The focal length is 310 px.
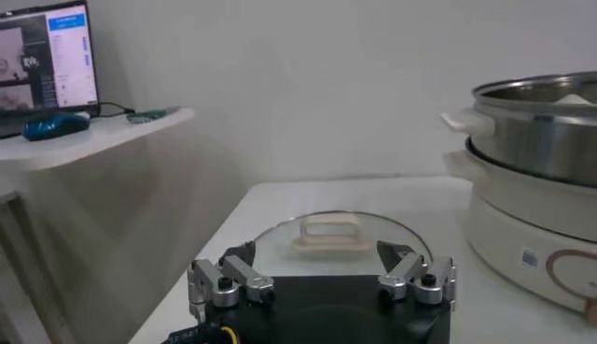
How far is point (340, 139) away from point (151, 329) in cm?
52.8

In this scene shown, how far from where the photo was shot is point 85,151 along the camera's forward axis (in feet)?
1.313

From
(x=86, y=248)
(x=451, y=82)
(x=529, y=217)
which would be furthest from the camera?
(x=86, y=248)

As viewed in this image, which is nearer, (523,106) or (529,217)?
(523,106)

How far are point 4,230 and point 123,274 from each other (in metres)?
0.396

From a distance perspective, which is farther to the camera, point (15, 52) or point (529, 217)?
point (15, 52)

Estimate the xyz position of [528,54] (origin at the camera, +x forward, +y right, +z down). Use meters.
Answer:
(0.598, 0.448, -0.236)

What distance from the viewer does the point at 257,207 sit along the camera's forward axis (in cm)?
65.5

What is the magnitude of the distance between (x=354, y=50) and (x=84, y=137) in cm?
52.5

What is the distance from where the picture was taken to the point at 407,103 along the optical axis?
67.3 centimetres

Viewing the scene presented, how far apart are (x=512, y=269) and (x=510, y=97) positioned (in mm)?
259

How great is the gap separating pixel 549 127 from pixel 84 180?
1.084 meters

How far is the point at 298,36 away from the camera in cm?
66.3

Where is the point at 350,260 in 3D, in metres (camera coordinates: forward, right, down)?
(0.448, 0.071, 0.125)

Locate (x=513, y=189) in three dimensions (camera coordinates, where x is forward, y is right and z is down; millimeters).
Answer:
(331, 231, 16)

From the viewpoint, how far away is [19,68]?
0.777 meters

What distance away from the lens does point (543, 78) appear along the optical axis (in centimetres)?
45.7

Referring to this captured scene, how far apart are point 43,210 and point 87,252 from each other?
0.190m

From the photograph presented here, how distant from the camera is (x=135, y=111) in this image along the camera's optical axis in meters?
0.798

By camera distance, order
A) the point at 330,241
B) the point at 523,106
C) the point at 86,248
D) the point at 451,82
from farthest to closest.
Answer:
the point at 86,248 → the point at 451,82 → the point at 330,241 → the point at 523,106

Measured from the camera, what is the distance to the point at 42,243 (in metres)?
1.040

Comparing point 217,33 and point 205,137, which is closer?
point 217,33

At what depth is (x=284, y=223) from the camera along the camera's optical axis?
572 mm
